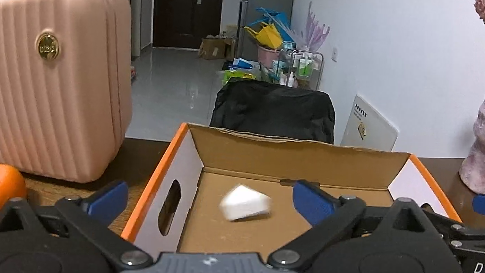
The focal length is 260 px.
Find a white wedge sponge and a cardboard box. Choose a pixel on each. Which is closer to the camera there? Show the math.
White wedge sponge: at (242, 203), depth ≈ 27.4 cm
Cardboard box: at (213, 48), depth ≈ 393.9 cm
Depths: 27.4 < 393.9
Closer to the camera: white wedge sponge
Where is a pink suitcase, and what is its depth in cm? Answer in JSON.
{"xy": [32, 62], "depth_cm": 21.0}
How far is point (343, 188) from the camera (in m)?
0.33
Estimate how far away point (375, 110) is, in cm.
105.4
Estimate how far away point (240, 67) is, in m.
2.66
